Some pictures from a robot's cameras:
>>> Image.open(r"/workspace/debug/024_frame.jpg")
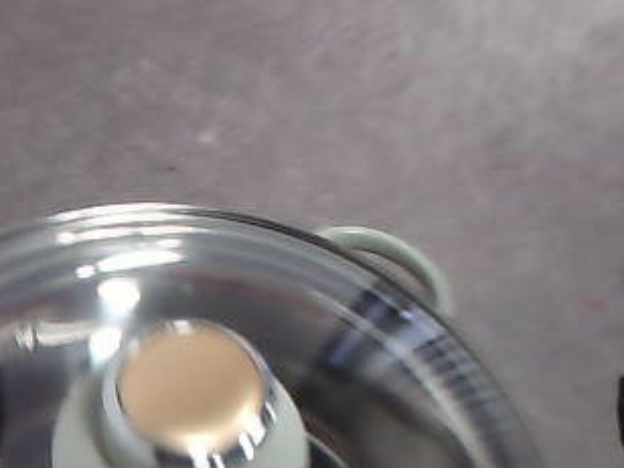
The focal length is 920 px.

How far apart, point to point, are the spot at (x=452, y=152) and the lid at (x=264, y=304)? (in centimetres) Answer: 30.8
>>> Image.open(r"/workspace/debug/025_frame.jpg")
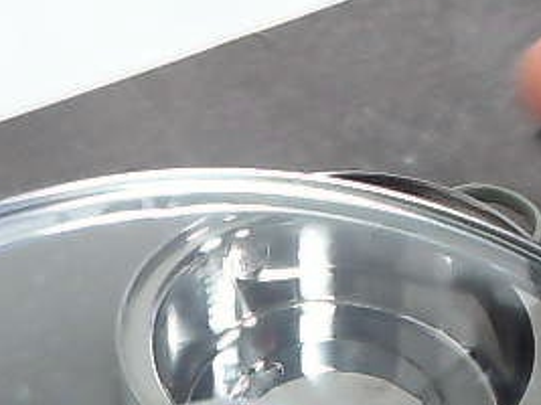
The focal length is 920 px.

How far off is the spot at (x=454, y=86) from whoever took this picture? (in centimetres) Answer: 89.2
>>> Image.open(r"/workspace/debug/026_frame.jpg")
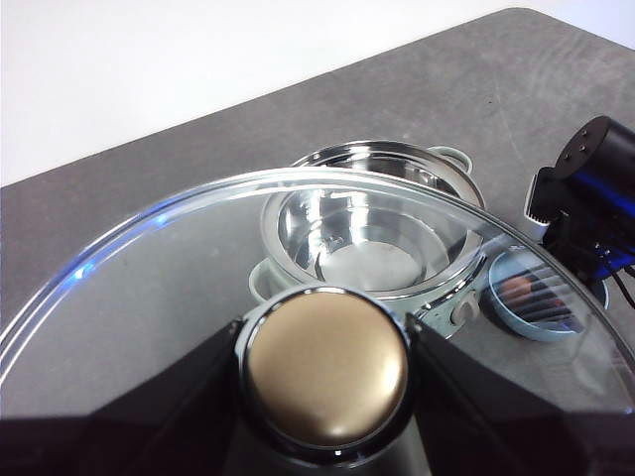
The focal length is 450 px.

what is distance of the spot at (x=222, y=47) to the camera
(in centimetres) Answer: 80.9
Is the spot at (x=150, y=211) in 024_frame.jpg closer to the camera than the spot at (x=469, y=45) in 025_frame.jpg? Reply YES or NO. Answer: YES
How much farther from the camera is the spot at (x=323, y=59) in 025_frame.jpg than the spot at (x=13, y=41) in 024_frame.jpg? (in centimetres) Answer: 30.6
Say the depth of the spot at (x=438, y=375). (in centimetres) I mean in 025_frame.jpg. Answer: 43.9
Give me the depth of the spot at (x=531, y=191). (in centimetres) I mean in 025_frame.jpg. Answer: 76.2
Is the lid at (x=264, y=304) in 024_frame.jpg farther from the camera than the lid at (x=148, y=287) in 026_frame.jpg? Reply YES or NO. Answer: NO
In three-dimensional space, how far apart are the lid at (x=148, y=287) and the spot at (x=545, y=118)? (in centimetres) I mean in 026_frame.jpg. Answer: 69.3
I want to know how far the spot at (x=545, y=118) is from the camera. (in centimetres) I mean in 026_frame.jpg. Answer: 78.1
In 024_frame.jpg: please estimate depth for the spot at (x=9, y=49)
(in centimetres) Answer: 63.5
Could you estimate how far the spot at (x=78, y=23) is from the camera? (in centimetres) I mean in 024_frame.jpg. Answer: 66.9
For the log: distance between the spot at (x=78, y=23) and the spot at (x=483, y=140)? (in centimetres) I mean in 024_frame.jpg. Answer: 30.6
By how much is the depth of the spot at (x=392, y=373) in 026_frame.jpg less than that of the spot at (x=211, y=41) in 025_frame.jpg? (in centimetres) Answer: 88.7
